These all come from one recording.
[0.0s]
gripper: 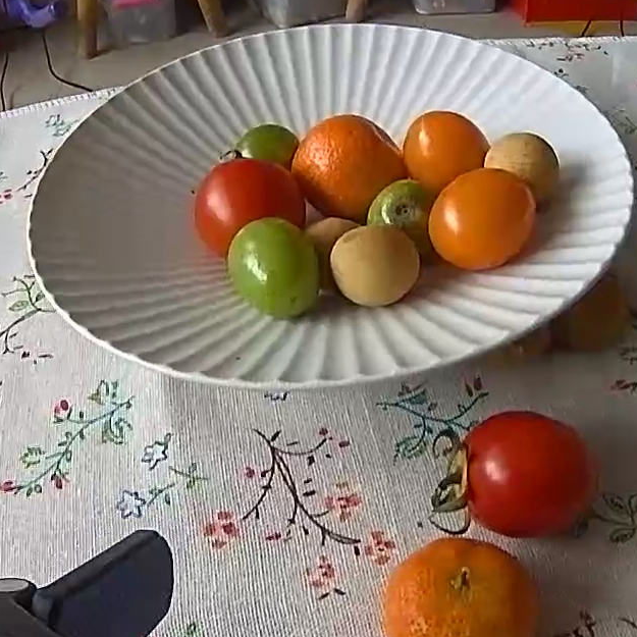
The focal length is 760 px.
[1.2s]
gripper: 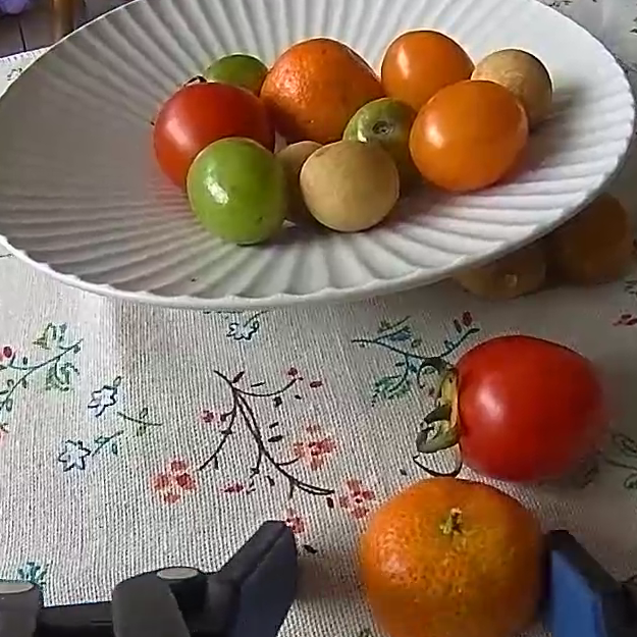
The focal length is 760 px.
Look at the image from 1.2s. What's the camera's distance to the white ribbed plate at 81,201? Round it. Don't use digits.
Eight inches
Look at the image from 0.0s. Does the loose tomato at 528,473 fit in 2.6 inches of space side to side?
Yes
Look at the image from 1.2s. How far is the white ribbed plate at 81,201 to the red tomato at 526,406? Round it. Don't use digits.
Six inches
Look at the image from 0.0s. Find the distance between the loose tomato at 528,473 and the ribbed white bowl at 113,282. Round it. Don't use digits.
Five inches
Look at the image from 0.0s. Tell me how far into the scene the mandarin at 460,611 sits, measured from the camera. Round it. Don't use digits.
Six inches
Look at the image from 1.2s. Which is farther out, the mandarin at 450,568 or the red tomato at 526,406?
The red tomato
